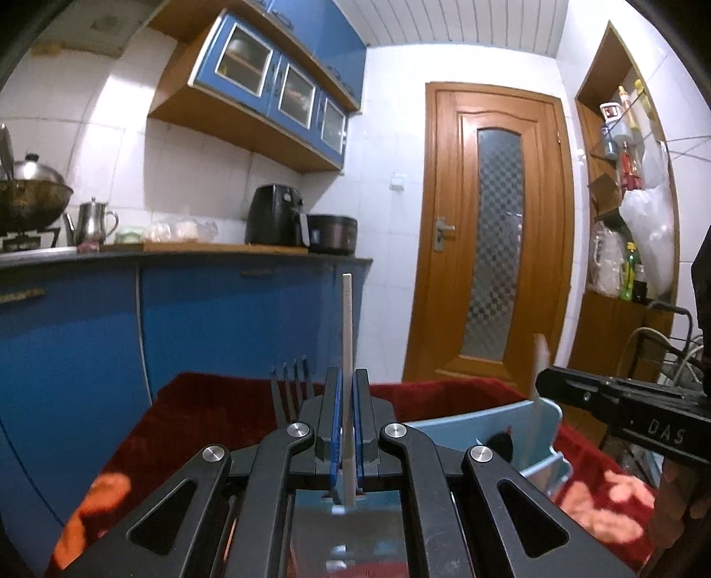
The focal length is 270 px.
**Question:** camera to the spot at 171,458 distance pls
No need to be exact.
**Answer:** 20 centimeters

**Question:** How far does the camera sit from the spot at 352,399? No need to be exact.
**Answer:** 11 centimeters

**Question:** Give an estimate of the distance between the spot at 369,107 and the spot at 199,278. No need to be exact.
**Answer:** 151 centimeters

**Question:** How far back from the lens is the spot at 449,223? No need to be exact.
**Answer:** 134 centimeters

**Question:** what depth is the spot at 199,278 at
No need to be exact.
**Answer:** 56 centimeters

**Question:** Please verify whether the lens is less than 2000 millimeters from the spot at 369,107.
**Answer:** Yes

